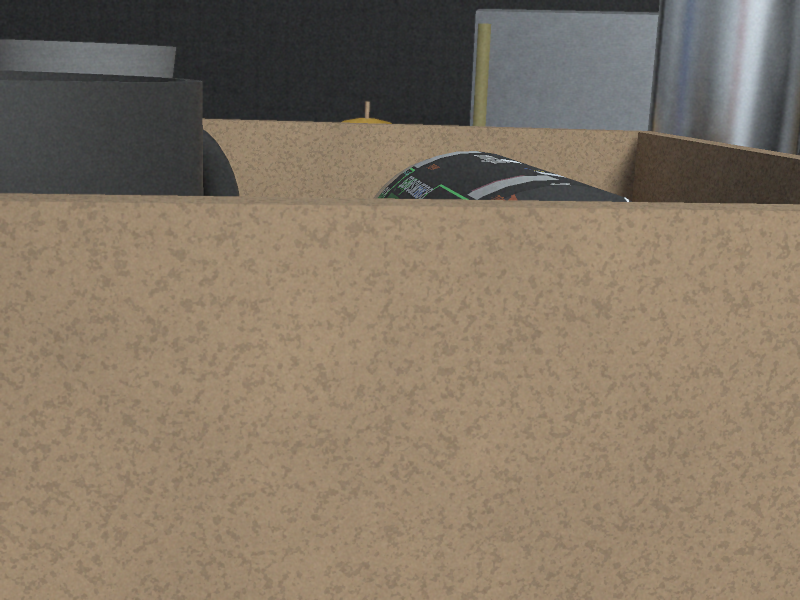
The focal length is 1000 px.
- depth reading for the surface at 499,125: 2.096 m
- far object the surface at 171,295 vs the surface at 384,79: the surface at 384,79
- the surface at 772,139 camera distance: 0.400 m
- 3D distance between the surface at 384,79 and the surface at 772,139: 2.998 m
